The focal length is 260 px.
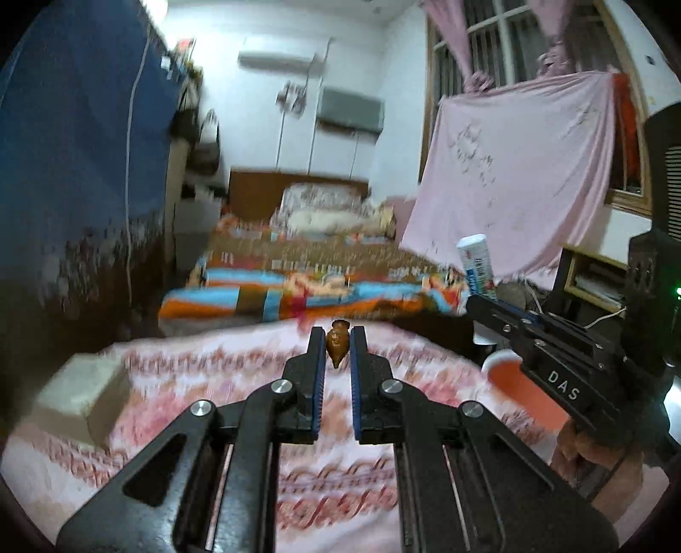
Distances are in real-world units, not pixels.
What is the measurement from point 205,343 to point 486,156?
1.672 metres

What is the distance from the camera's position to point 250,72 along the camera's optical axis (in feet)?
6.610

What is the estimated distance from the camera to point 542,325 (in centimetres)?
14.7

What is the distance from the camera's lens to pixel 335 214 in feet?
6.949

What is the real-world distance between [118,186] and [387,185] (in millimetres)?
2256

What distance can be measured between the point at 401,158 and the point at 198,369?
2.382 metres

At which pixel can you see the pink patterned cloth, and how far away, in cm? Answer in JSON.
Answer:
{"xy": [213, 374], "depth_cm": 25.4}

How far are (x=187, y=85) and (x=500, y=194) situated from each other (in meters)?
2.300

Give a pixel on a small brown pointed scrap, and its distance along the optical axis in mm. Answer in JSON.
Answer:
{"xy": [337, 343], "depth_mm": 121}

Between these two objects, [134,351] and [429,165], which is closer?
[134,351]

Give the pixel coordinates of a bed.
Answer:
(324,260)

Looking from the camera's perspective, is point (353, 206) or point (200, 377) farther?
point (353, 206)

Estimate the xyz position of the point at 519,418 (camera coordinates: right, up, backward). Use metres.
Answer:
(0.198, -0.159, -0.196)

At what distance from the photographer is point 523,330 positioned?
0.120m

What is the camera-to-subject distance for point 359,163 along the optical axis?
104.95 inches

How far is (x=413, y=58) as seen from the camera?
1844 millimetres

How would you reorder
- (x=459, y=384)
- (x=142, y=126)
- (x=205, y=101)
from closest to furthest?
(x=459, y=384) → (x=142, y=126) → (x=205, y=101)

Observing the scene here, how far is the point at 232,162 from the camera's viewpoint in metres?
2.269

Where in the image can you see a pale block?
(81, 396)

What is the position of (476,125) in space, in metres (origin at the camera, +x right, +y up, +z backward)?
(0.918, 0.949, -1.329)

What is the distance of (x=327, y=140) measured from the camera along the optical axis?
2.497 metres
